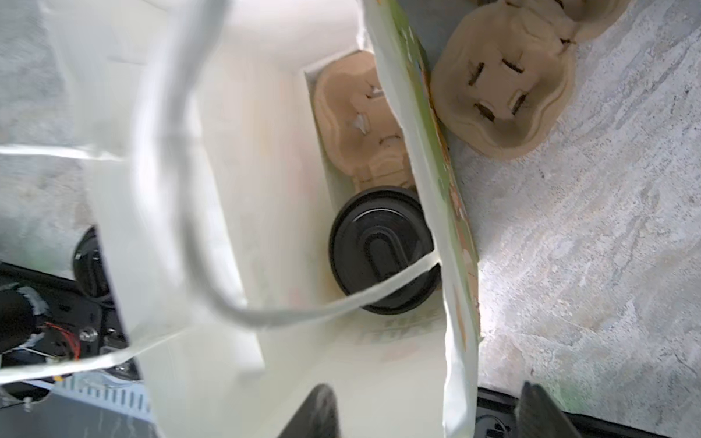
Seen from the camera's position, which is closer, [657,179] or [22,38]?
[657,179]

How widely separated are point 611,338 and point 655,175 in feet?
0.511

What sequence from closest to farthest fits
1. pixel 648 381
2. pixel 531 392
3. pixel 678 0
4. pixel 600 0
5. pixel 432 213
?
pixel 531 392 < pixel 432 213 < pixel 600 0 < pixel 678 0 < pixel 648 381

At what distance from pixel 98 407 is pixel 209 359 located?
0.416 metres

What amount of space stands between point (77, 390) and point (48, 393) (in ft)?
0.120

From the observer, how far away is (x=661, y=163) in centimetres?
32.7

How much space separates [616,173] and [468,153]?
0.143 metres

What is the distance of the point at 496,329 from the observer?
1.284ft

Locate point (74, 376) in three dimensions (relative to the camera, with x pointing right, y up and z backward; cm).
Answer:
(-30.8, -16.5, -53.0)

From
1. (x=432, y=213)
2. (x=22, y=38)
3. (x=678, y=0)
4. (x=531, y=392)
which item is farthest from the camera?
(x=22, y=38)

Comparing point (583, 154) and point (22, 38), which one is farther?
point (22, 38)

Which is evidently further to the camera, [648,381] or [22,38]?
[22,38]

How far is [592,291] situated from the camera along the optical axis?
360 millimetres

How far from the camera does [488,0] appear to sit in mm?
351

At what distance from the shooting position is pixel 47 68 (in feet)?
1.613

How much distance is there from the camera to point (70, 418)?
21.22 inches

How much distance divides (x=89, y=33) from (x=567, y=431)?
21.4 centimetres

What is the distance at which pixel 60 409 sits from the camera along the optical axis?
54.1 centimetres

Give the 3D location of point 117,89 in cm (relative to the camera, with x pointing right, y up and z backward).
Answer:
(-9.7, 5.2, -18.4)

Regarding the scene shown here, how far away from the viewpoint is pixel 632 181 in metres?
0.336

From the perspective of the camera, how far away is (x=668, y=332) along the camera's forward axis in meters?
0.345

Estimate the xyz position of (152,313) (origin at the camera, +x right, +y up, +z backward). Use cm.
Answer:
(-8.0, -3.5, -18.5)

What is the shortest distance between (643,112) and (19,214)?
2.239 feet
